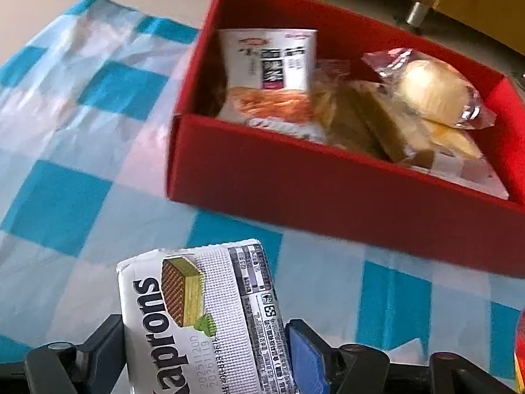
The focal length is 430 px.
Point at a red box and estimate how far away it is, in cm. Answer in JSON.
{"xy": [353, 192], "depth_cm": 22.2}
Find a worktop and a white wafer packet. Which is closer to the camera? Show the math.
Worktop: at (51, 198), depth ≈ 24.7 cm
White wafer packet: at (205, 346), depth ≈ 13.6 cm
Compare the depths: 13.6 < 24.7
Closer to the camera: white wafer packet
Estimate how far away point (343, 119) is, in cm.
32.2
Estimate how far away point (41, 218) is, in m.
0.239
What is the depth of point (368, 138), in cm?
31.4
